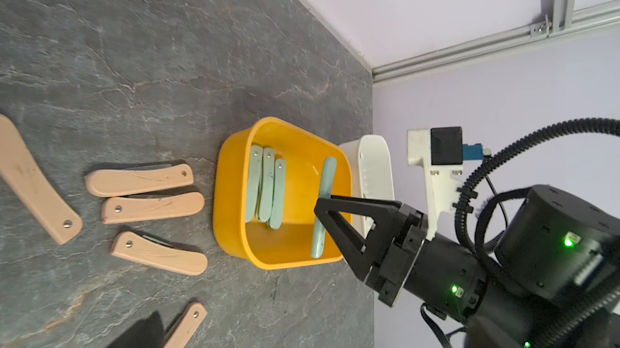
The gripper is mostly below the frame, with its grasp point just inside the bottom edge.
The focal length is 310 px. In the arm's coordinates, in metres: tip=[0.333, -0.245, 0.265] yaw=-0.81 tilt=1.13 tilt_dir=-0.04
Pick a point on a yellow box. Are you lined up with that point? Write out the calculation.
Yellow box: pixel (292, 140)
Going straight down, the gripper lands at: (27, 278)
Gap right in the image ≈ 0.252 m
Gap up in the image ≈ 0.148 m
Image right, in the arm's axes = (cos(yaw), sin(yaw)) = (cos(-0.81), sin(-0.81)) = (0.689, -0.724)
Image up, in the arm's axes = (-sin(yaw), cos(yaw)) = (0.724, 0.689)
Move = gap right · image right + gap up · image up = 0.252 · (0.689, -0.724) + 0.148 · (0.724, 0.689) = (0.281, -0.080) m
New position = tip + move = (0.333, -0.245) + (0.281, -0.080) = (0.614, -0.325) m
Length of the move = √(0.281² + (-0.080)²) = 0.292 m
Lined up (within 0.02 m)? 0.292 ≥ 0.02, so no
